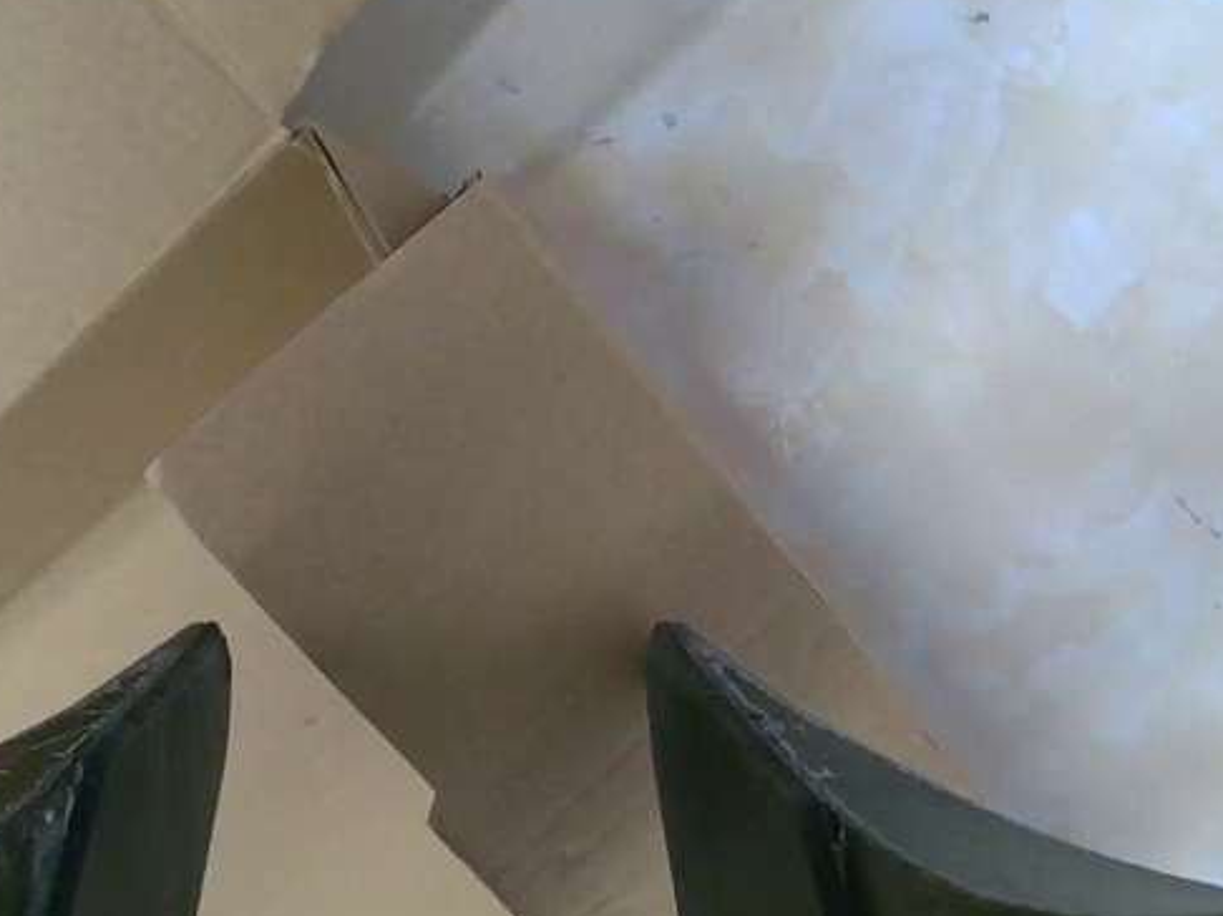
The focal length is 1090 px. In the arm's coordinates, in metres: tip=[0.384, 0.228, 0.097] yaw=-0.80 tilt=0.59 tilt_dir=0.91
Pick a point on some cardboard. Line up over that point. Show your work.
Cardboard: pixel (446, 486)
Where the gripper would land: (437, 645)
Gap right in the image ≈ 0.002 m
Gap up in the image ≈ 0.023 m
Image right, in the arm's axes = (cos(yaw), sin(yaw)) = (cos(-0.80), sin(-0.80)) = (0.697, -0.717)
Image up, in the arm's axes = (-sin(yaw), cos(yaw)) = (0.717, 0.697)
Move = gap right · image right + gap up · image up = 0.002 · (0.697, -0.717) + 0.023 · (0.717, 0.697) = (0.018, 0.015) m
Goal = tip + move = (0.384, 0.228) + (0.018, 0.015) = (0.402, 0.243) m
Length of the move = √(0.018² + 0.015²) = 0.023 m
Lined up already (within 0.02 m)? 0.023 ≥ 0.02, so no
